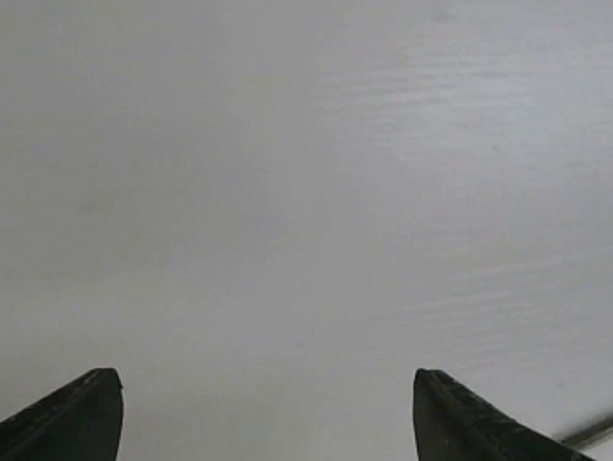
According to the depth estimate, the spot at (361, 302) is two hundred seventy-three millimetres from the camera.
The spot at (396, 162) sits two hundred seventy-three millimetres from the camera.
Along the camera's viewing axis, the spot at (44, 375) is two hundred sixty-seven millimetres out.
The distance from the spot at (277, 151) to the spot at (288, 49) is thirty-eight millimetres.
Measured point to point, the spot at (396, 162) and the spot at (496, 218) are forty-five millimetres apart.
